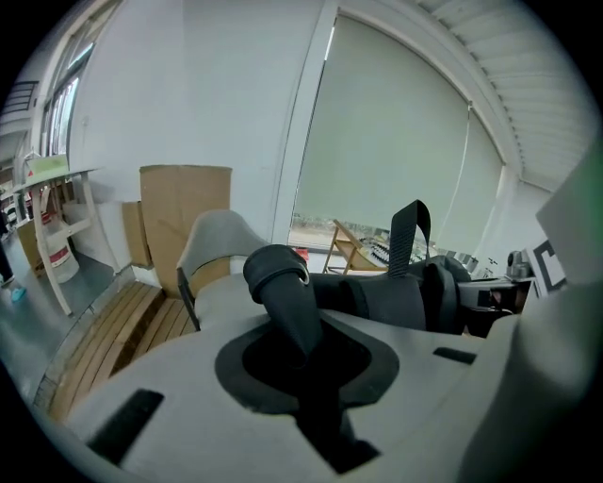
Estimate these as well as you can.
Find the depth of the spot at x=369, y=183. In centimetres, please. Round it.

Approximately 126 cm.

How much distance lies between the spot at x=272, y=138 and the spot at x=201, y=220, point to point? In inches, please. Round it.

Roughly 26 in in a straight line.

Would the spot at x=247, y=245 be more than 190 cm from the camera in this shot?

No.

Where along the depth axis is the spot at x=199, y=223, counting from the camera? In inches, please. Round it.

28 in from the camera.

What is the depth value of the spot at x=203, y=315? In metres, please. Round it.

The spot at x=203, y=315 sits about 0.53 m away.

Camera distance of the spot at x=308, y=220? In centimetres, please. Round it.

133 cm.

